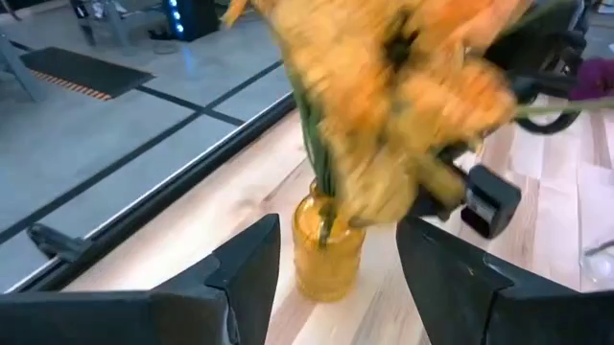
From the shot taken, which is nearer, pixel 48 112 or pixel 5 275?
pixel 5 275

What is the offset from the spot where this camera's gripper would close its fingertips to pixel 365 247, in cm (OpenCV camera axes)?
(5.1, 6.2, 23.7)

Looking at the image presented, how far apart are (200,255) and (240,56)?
306.2cm

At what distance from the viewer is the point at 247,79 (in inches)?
105.53

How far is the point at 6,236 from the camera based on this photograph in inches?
57.18

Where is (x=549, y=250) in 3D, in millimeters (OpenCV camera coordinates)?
(265, 84, 341)

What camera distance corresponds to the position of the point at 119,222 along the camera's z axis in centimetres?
35.3

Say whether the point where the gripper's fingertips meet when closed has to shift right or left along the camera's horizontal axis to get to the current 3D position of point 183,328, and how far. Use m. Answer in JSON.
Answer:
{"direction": "left", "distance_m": 0.028}

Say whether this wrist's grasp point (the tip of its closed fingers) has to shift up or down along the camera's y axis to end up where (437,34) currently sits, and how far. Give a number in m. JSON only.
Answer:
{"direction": "up", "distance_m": 0.060}

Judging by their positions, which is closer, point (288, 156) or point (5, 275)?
point (288, 156)

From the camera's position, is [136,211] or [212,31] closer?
[136,211]

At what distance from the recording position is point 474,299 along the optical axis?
0.06 metres

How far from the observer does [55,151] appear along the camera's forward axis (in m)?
1.94

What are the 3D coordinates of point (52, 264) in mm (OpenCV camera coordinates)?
(-256, 89, 305)

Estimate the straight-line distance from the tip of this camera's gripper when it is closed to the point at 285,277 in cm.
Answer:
23.0

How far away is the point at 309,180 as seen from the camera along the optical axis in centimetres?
43.0

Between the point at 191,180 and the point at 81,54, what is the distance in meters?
3.74

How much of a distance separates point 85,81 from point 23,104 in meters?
0.47

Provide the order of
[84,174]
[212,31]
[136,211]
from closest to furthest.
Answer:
1. [136,211]
2. [84,174]
3. [212,31]

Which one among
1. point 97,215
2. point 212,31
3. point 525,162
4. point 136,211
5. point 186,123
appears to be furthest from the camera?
point 212,31

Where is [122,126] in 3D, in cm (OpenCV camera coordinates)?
(-130.5, -33.8, 214.3)

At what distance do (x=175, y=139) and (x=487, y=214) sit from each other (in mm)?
2081

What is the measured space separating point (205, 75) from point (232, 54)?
20.12 inches

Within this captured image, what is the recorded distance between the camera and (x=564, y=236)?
1.167 ft

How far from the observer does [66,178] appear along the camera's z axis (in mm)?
1756

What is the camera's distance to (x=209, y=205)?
1.294 feet

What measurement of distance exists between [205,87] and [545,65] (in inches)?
104.06
